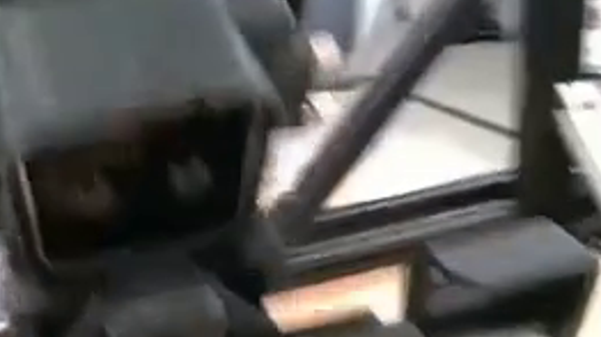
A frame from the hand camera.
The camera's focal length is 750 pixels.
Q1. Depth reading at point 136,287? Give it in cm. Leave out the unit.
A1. 15.1

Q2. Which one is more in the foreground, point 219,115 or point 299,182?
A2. point 219,115

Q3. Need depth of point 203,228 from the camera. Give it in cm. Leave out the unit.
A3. 16.2

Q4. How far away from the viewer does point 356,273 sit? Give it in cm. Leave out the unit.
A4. 52.8

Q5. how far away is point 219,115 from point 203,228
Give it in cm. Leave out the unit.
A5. 3.1

